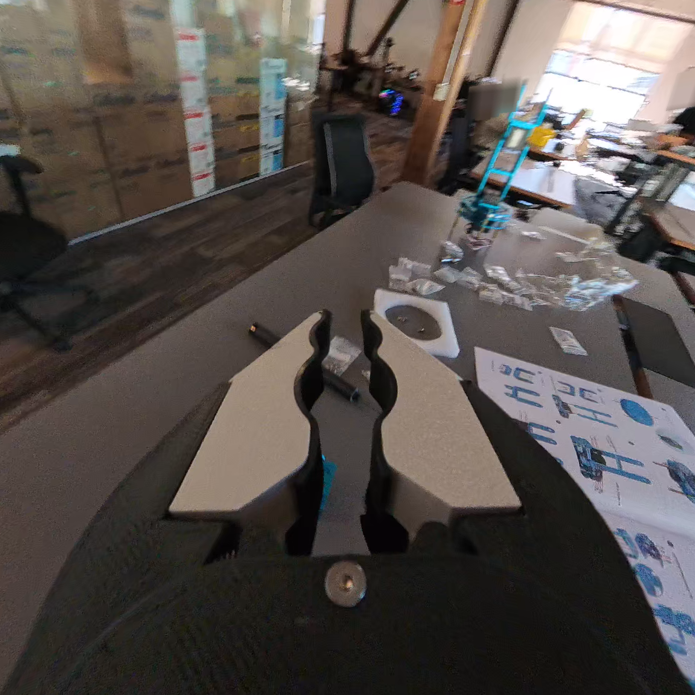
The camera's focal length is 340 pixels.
proximity winner the spot at pixel 664,318 vs the spot at pixel 347,533 = The spot at pixel 347,533.
real distance the spot at pixel 158,214 to the spot at pixel 347,533 = 3.185 meters.
the spot at pixel 436,517 depth from viewpoint = 0.065 meters.
the spot at pixel 158,214 distance from viewpoint = 2.796 meters.
camera proximity the spot at pixel 322,411 vs the spot at pixel 484,203 = The spot at pixel 322,411.
the spot at pixel 436,517 ↔ the spot at pixel 417,386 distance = 0.036 meters.
range the spot at pixel 664,318 to the spot at pixel 484,203 = 0.428 meters.
the spot at pixel 417,386 z distance from camera = 0.093 meters.
